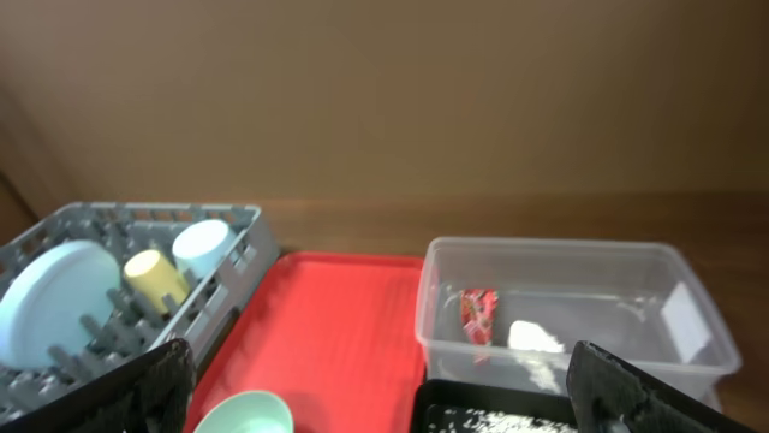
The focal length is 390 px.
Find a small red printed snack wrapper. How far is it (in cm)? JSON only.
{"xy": [478, 298], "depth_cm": 58.0}
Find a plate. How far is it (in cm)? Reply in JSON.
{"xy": [57, 290], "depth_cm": 50.3}
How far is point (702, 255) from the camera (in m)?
0.60
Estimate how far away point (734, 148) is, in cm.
66.2
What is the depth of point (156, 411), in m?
0.08
